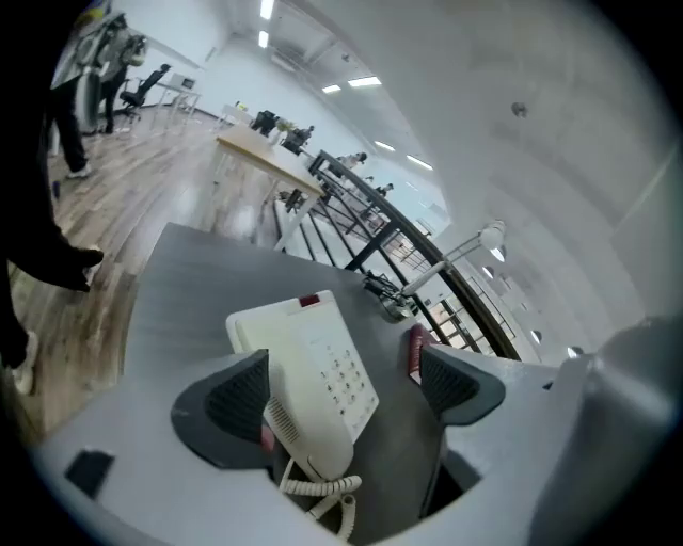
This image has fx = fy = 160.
How far do you reckon the telephone at [321, 342] is from the spot at [282, 198]?
(a) 2359 cm
(b) 1125 cm
(c) 256 cm
(d) 537 cm
-> c
Tell me the distance from the camera to the telephone at [321, 342].
(a) 12 cm
(b) 20 cm
(c) 48 cm
(d) 31 cm
-> b
How far away from the viewer does the spot at [203, 249] sit?
(a) 74 cm
(b) 23 cm
(c) 41 cm
(d) 134 cm
-> b
What's the range from the camera to the spot at [233, 263]?
(a) 26 cm
(b) 15 cm
-> a
